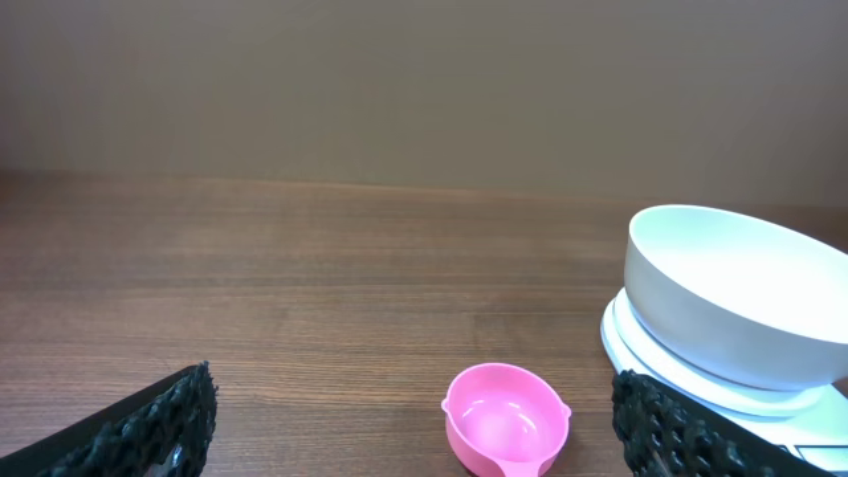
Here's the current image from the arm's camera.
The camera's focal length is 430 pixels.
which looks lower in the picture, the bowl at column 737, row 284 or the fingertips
The fingertips are lower in the picture.
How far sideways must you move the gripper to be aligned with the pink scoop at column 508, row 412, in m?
I'd say 0.056 meters right.
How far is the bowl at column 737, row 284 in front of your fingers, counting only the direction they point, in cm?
It's 23.8 centimeters.
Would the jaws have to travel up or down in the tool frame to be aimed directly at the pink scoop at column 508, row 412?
The gripper should go down.
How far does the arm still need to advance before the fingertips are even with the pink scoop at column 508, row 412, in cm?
Still 13.4 centimeters.
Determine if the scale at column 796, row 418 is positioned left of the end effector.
no
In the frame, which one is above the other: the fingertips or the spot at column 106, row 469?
The fingertips appear above the spot at column 106, row 469 in the frame.
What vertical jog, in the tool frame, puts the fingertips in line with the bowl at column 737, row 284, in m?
Go 0.121 meters down.
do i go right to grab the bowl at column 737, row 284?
yes
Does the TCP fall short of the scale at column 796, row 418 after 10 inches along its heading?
no
